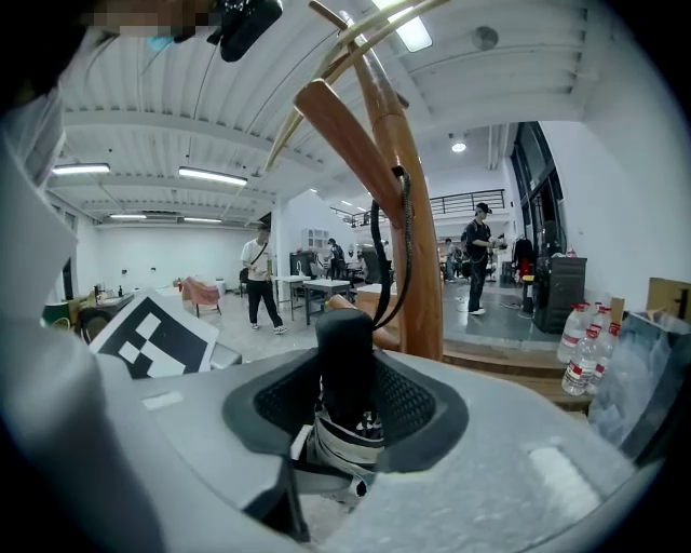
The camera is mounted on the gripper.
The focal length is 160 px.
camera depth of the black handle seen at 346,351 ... 9.0 cm.
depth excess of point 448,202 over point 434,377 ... 532.1 cm.
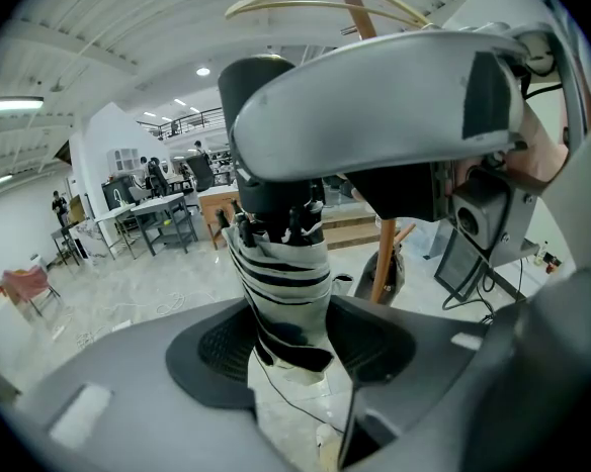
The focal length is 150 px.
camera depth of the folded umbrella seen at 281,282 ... 7.0 cm.
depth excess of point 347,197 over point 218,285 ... 130.5 cm.
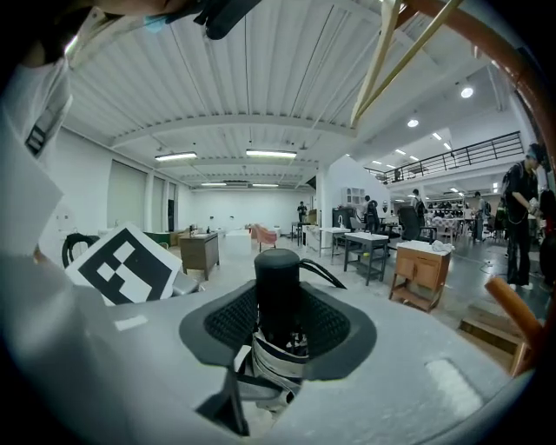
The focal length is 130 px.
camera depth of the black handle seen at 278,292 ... 9.2 cm.
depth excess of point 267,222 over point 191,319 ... 493.5 cm.
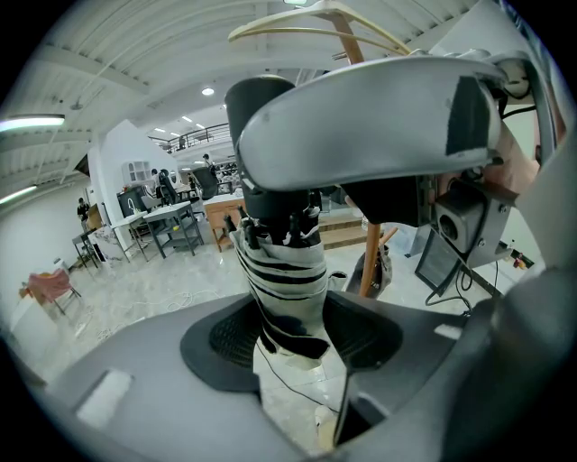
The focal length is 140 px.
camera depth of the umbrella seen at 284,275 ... 6.7 cm.
